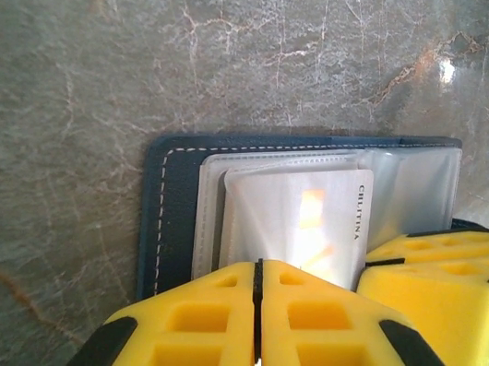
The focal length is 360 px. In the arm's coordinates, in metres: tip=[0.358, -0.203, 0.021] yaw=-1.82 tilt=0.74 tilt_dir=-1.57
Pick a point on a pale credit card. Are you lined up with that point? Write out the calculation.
Pale credit card: at (303, 218)
Spot straight below the gripper: (232, 263)
Error right in the picture ≈ 0.018 m
Error up in the picture ≈ 0.011 m
Picture right, in the arm's axes = (cos(yaw), sin(yaw)) = (cos(-1.82), sin(-1.82)) = (-0.247, -0.969)
Picture up, in the arm's axes = (-sin(yaw), cos(yaw)) = (0.969, -0.247)
Move = error right · picture right + error up · picture up = 0.018 · (-0.247, -0.969) + 0.011 · (0.969, -0.247) = (0.006, -0.020) m
Target = tip + move = (0.358, -0.203) + (0.006, -0.020) = (0.364, -0.223) m
Distance to move = √(0.006² + (-0.020)²) = 0.021 m
Lined up (within 0.02 m)? 0.021 ≥ 0.02, so no
